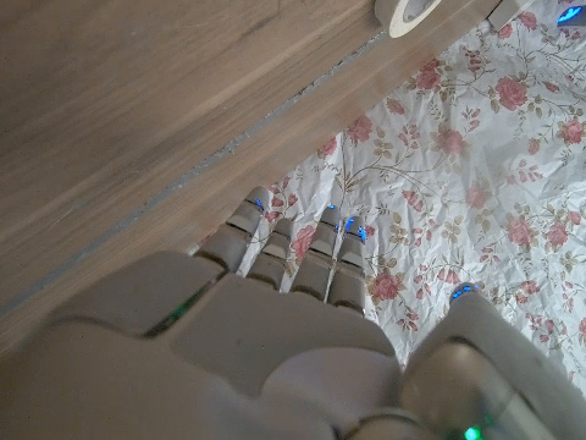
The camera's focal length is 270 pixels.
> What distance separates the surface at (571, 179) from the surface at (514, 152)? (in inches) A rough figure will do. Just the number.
6
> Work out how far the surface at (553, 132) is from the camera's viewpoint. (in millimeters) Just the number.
569
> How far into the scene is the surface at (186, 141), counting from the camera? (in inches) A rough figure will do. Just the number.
10
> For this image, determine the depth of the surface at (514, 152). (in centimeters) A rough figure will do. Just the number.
56
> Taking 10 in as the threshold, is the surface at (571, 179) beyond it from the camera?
yes
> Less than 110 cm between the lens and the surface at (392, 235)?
yes
